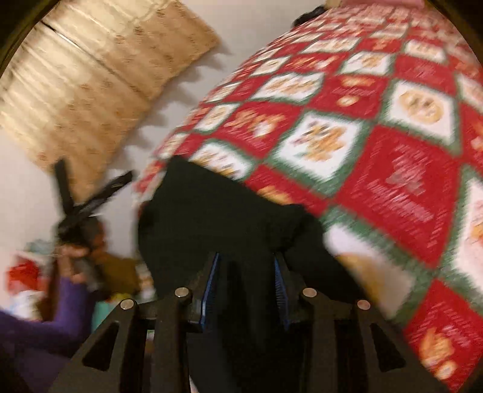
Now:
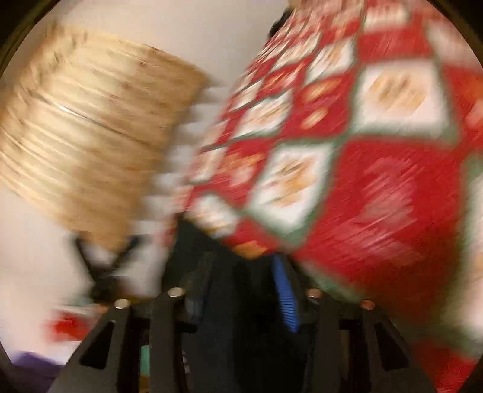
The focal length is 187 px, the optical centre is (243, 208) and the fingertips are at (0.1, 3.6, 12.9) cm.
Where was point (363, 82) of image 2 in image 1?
[395, 90]
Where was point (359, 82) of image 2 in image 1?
[392, 88]
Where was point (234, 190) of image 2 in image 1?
[249, 141]
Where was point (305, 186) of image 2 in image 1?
[334, 149]
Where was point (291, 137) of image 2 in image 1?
[321, 109]
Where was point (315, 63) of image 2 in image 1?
[351, 60]
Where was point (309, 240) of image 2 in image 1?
[337, 190]
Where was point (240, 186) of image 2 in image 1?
[257, 139]
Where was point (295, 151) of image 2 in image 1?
[325, 120]
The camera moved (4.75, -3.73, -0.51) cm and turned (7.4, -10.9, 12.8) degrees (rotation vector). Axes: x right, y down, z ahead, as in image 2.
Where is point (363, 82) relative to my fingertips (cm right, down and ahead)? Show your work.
Match in image 1: (395, 90)
Lens distortion: too large to triangulate
Depth by eye ≈ 11.2 cm
Right of the camera ≈ 10.8 cm
Down from the camera ≈ -11.2 cm
Offset = (right, down, depth) − fingertips = (10.8, -11.2, 11.2) − (0.1, 3.6, 12.9) = (10.7, -14.8, -1.7) cm
Between the fingers? no
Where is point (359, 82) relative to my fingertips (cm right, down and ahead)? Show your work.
Match in image 1: (392, 88)
Lens distortion: too large to triangulate
Depth by eye ≈ 11.6 cm
Right of the camera ≈ 10.7 cm
Down from the camera ≈ -11.6 cm
Offset = (right, down, depth) − fingertips = (10.7, -11.6, 11.6) − (0.1, 3.6, 12.9) = (10.6, -15.2, -1.3) cm
Between the fingers? no
